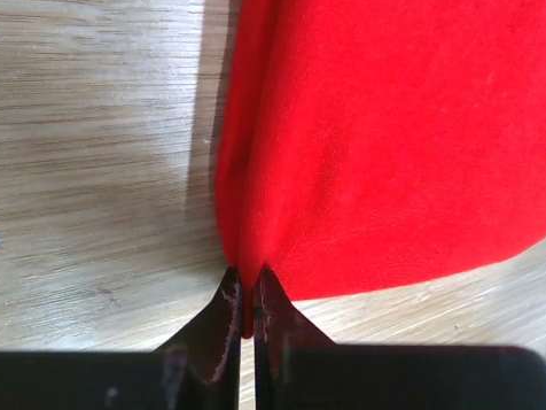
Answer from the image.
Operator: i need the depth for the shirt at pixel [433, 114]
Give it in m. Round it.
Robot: Around 0.15 metres
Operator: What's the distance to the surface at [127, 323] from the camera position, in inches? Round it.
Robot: Around 5 inches
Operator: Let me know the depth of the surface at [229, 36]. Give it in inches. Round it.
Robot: Around 4 inches
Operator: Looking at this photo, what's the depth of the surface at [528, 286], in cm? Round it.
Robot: Around 31 centimetres
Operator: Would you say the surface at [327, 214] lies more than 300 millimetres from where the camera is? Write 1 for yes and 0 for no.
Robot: 0
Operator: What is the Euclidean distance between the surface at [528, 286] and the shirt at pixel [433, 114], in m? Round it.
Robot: Around 0.22 metres
